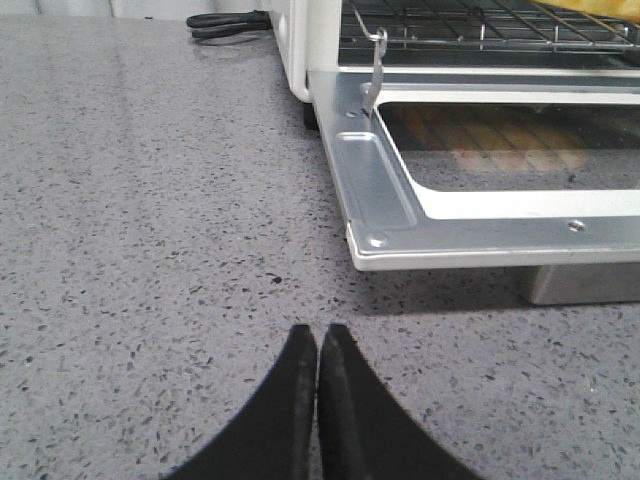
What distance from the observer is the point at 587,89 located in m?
0.316

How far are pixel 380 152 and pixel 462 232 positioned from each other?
0.195 ft

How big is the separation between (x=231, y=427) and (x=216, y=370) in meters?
0.097

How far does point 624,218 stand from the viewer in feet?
0.603

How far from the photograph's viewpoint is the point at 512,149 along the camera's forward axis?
296 millimetres

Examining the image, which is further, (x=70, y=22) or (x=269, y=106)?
(x=70, y=22)

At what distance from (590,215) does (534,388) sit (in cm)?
6.8

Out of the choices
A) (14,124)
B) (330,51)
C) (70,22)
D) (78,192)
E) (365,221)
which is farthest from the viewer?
(70,22)

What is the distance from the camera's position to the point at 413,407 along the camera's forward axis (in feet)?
0.509

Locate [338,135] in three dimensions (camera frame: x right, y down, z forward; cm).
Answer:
(0.8, -3.9, 22.7)

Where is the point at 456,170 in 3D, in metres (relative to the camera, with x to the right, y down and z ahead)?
(0.076, -0.028, 0.276)

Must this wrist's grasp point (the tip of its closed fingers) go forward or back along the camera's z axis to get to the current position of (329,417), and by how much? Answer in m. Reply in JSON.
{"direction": "back", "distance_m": 0.029}

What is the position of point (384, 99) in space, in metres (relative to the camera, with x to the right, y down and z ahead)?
(0.038, -0.071, 0.292)

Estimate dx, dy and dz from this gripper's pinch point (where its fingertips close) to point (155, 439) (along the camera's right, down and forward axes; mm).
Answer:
(-48, 31, 29)

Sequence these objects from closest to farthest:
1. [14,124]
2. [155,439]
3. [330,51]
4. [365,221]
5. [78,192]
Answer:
1. [155,439]
2. [365,221]
3. [78,192]
4. [330,51]
5. [14,124]

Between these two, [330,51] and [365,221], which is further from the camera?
[330,51]

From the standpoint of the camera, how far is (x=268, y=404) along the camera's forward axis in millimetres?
78

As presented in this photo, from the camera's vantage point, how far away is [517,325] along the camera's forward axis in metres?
0.183

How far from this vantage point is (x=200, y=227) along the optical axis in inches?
9.03

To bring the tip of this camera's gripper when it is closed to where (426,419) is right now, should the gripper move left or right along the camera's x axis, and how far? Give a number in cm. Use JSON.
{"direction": "right", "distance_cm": 3.3}

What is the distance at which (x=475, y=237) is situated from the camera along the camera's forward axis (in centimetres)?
17.0

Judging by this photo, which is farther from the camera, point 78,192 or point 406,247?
point 78,192

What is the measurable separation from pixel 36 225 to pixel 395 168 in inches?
6.49

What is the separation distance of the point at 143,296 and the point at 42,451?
0.063 meters

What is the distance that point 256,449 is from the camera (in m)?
0.066

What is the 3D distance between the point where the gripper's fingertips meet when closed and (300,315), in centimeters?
6.9
